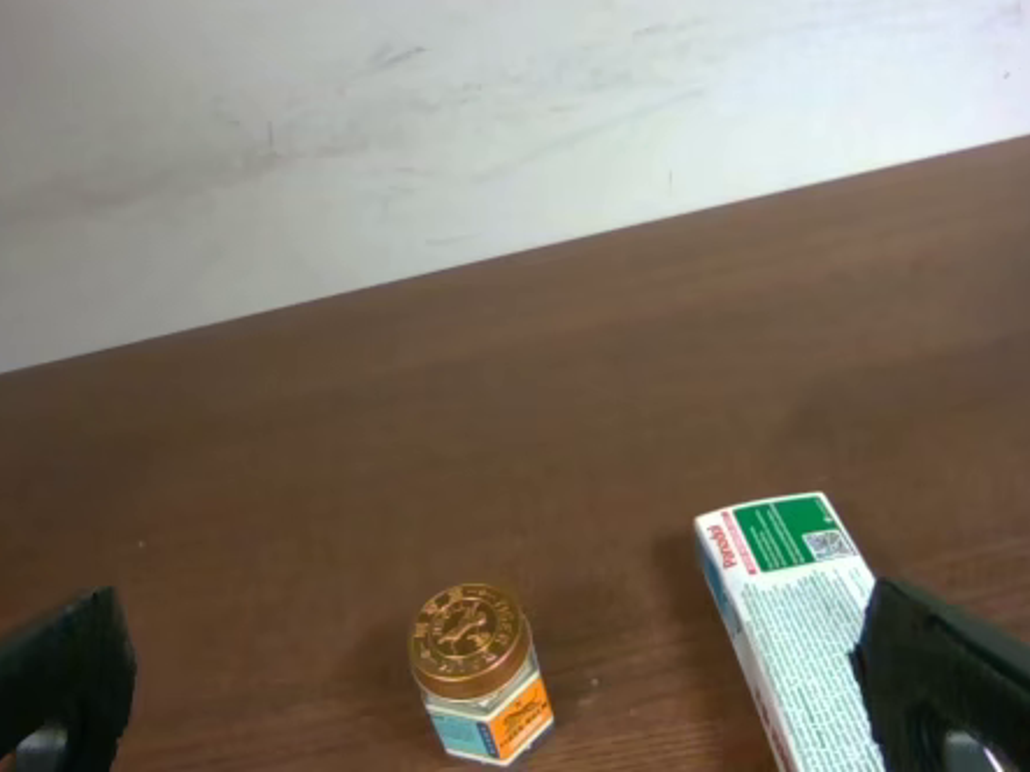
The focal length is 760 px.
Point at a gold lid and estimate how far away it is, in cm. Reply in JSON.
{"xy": [470, 631], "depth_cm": 24.1}
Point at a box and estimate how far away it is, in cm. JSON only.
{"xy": [782, 561], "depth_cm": 26.7}
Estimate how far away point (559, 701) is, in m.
0.27
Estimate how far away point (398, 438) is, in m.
0.44
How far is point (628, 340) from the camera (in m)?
0.47
